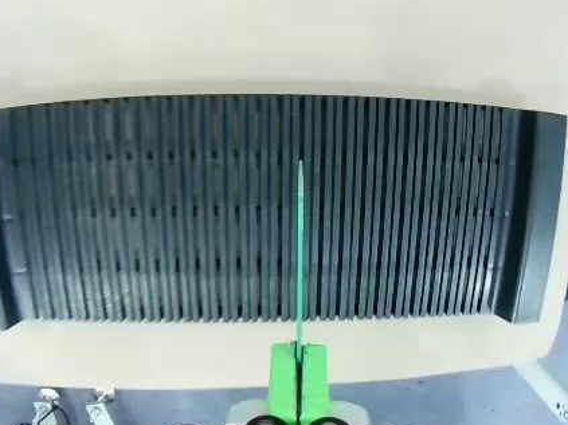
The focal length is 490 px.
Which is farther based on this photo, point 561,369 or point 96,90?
point 561,369

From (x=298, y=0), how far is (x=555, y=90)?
0.769 ft

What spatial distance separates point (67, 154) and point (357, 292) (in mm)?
252

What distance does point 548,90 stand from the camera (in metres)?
0.372

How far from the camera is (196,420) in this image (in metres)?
1.431

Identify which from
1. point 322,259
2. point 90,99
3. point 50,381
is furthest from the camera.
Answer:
point 50,381

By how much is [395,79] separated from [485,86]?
79 mm

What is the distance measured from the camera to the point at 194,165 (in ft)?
1.149

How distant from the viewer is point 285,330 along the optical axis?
0.409m

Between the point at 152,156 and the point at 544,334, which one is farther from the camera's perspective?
the point at 544,334

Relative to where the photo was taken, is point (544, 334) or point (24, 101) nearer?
point (24, 101)

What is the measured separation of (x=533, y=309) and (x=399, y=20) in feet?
0.865

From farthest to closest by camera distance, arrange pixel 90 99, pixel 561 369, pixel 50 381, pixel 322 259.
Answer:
pixel 561 369 → pixel 50 381 → pixel 322 259 → pixel 90 99

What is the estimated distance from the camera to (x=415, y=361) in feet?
1.389

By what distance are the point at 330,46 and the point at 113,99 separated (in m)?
0.167

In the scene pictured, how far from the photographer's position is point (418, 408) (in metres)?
1.480

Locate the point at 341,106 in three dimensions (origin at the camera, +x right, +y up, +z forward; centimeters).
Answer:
(4.2, 7.8, 34.8)

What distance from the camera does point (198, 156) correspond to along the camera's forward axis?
34.8 cm

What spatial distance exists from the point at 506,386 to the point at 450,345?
4.338ft

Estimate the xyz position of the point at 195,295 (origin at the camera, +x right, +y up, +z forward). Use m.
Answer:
(-0.070, -0.065, 0.373)

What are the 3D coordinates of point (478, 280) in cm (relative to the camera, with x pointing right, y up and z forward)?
(16.5, -5.7, 38.5)

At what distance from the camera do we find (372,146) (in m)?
0.356

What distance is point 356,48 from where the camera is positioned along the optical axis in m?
0.355
